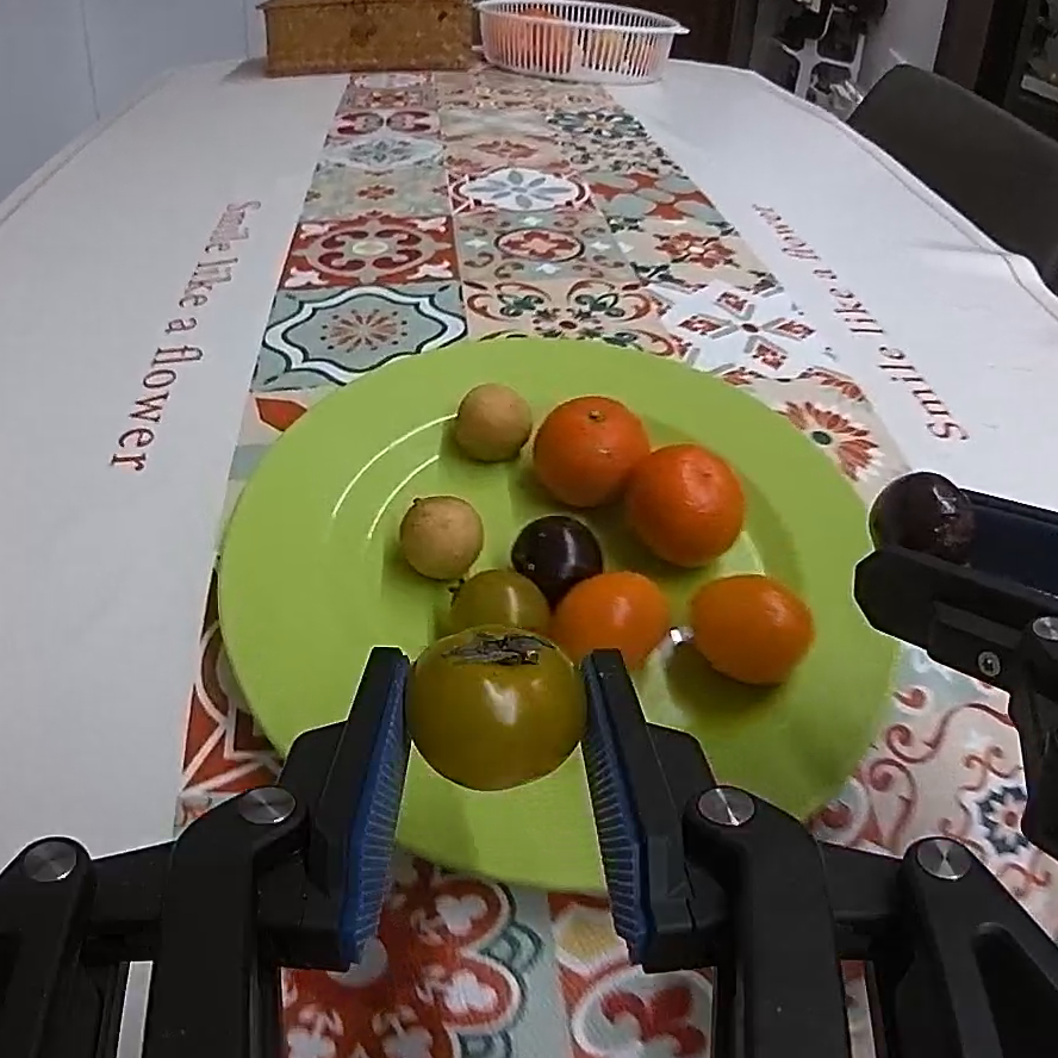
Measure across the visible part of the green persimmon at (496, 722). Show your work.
True size ≈ 2.7 cm
Edges: (496, 624), (496, 791)
Apparent size = 791 - 624 = 167 px
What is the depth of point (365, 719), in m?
0.10
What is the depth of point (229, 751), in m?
0.19
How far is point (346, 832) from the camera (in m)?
0.07
